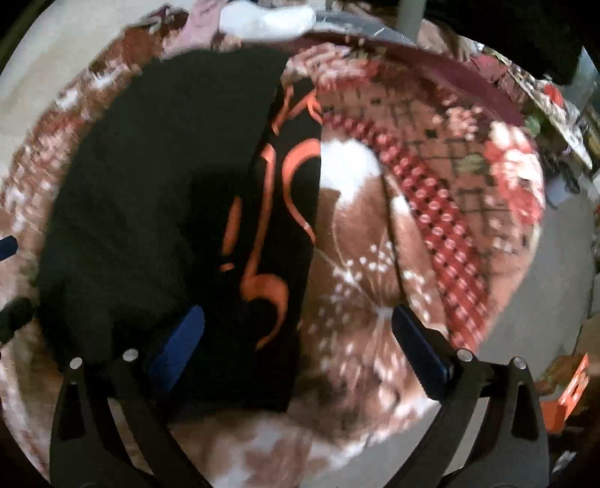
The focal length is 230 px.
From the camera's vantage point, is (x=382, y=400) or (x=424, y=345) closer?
(x=424, y=345)

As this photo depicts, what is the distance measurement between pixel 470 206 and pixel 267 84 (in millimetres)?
204

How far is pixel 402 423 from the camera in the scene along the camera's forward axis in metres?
0.138

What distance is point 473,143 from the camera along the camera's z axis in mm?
174

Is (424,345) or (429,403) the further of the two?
(429,403)

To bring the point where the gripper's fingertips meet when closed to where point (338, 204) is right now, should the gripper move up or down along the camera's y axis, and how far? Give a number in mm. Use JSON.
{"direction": "up", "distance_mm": 69}

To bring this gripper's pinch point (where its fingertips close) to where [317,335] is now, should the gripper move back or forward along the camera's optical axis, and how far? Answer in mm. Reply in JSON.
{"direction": "forward", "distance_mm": 33}

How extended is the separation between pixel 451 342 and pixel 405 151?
18.2cm

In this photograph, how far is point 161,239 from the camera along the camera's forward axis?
109 millimetres

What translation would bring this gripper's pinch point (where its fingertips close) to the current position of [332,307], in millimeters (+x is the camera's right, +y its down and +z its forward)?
(24, 12, 40)

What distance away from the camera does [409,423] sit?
0.455ft

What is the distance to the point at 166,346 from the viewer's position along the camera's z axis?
71 mm

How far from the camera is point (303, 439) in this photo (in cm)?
13.9

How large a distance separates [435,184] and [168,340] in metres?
0.228

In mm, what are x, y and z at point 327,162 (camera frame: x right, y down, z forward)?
(25, -70, 192)

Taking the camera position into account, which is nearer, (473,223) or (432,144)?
(473,223)

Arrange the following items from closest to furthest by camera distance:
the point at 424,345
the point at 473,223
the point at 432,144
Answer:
1. the point at 424,345
2. the point at 473,223
3. the point at 432,144

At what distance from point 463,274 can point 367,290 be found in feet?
0.291

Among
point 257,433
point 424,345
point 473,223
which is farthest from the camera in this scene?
point 473,223

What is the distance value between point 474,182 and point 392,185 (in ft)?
0.295

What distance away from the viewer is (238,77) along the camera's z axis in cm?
13.7

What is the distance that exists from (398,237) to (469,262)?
71 mm

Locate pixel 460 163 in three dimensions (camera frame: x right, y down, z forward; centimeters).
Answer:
(16.0, -8.0, 17.8)

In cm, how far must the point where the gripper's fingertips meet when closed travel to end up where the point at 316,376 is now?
6.9

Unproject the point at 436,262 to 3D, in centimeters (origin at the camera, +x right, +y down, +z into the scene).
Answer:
(11.4, 1.6, 16.7)

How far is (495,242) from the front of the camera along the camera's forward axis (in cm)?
15.5

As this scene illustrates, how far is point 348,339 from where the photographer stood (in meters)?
0.162
